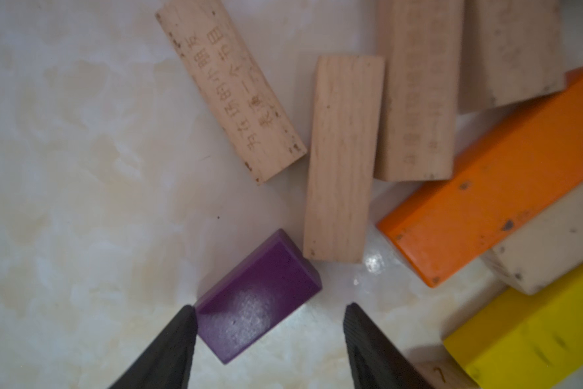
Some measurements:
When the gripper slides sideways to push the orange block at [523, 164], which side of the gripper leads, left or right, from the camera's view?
right

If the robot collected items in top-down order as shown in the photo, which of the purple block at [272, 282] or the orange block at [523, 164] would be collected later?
the purple block

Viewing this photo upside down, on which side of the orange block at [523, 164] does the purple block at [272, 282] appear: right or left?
right

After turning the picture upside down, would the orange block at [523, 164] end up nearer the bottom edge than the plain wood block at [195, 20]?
no

